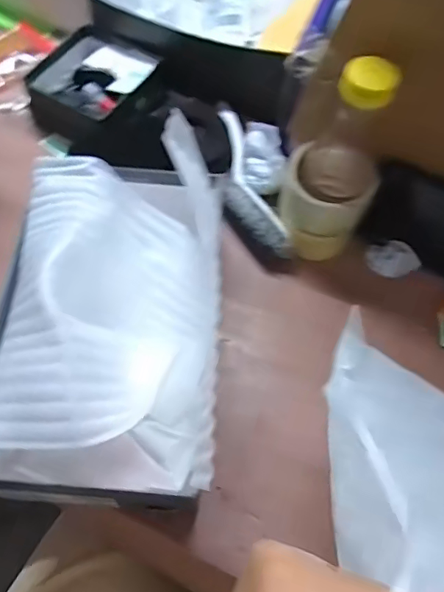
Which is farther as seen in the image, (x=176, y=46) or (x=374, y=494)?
(x=176, y=46)

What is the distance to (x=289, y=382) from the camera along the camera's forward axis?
1.621ft

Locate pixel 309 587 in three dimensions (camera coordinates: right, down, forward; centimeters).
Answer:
(3.2, 10.5, 18.2)

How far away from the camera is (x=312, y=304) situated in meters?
0.55

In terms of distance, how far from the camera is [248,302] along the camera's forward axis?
553 mm

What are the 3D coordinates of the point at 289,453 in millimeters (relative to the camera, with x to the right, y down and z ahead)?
(61, 142, 462)

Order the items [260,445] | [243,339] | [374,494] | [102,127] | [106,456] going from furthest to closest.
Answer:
[102,127] → [243,339] → [260,445] → [106,456] → [374,494]

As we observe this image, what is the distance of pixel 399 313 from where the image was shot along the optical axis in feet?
1.77

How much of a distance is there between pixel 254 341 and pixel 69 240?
0.685ft

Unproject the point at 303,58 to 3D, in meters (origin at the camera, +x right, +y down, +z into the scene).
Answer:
(0.073, -0.213, 0.497)

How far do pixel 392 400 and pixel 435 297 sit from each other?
0.772 ft

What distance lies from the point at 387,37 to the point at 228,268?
0.856ft

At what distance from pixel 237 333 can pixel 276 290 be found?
0.07 meters

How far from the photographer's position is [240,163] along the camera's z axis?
23.63 inches

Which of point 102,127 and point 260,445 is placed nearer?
point 260,445

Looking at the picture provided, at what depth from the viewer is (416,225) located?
26.97 inches

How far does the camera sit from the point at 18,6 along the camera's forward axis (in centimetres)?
79.0

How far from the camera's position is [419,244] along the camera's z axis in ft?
2.25

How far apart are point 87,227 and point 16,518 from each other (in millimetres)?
802

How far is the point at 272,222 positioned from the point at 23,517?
0.81 metres

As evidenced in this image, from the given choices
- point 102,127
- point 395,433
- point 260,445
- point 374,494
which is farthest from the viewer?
point 102,127

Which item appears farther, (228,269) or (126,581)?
(228,269)

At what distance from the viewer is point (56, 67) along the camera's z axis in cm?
62.6
